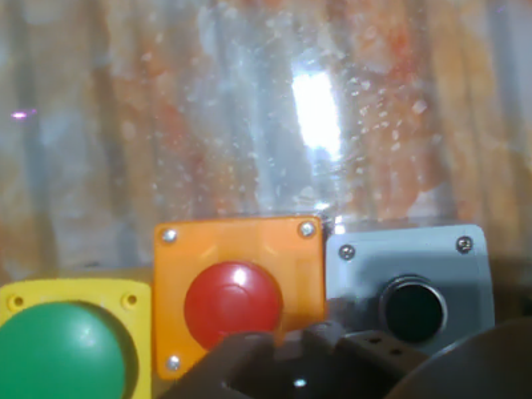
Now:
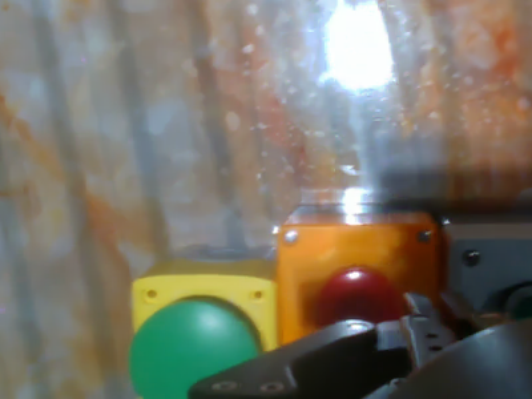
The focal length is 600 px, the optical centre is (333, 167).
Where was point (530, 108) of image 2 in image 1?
[425, 111]
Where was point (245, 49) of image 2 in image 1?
[144, 58]
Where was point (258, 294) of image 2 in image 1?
[132, 298]
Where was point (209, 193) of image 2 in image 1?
[103, 206]
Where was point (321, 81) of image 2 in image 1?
[220, 88]
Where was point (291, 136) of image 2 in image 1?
[189, 144]
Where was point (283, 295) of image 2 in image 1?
[158, 298]
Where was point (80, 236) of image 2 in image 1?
out of view
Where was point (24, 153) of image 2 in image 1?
out of view
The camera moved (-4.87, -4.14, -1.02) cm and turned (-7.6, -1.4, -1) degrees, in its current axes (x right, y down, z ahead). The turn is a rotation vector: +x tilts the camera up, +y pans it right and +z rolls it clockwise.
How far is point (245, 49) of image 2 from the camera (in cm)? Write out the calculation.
Match in image 1: (144, 58)
Lens distortion: small
With the camera's turn undone = (144, 58) rotated by (7.6, 1.4, 1) degrees = (157, -29)
Parallax in x = 157 − 245 = -88 px
Pixels from centre = 157 − 333 = -176 px
Depth = (focal length × move right − pixels from centre × move ahead) ÷ parallax = (600 × (-4.87) − (-176) × (-1.02)) ÷ (-88) = (-2922 − 179.52) ÷ (-88) = -3101.52 ÷ (-88) = 35.2 cm
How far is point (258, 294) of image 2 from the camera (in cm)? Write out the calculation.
Match in image 1: (132, 298)
Lens distortion: small
With the camera's turn undone = (132, 298) rotated by (7.6, 1.4, 1) degrees = (150, 213)
Parallax in x = 150 − 258 = -108 px
Pixels from centre = 150 − 333 = -183 px
Depth = (focal length × move right − pixels from centre × move ahead) ÷ parallax = (600 × (-4.87) − (-183) × (-1.02)) ÷ (-108) = (-2922 − 186.66) ÷ (-108) = -3108.66 ÷ (-108) = 28.8 cm
